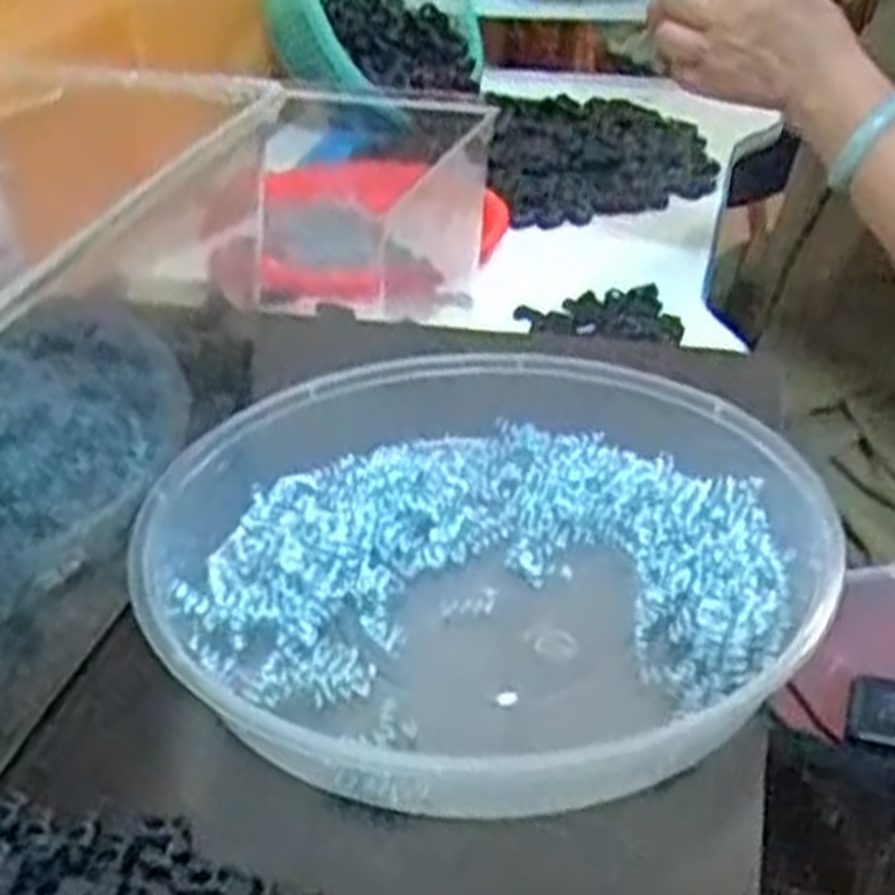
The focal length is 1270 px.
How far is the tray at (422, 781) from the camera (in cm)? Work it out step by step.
Endpoints: (125, 572), (846, 572)
Real span ≈ 25.6 cm
Span in the image = 846 − 125 = 721 px
Distance from the camera = focal length × real span / span in the image = 1270 × 25.6 / 721 = 45.1 cm
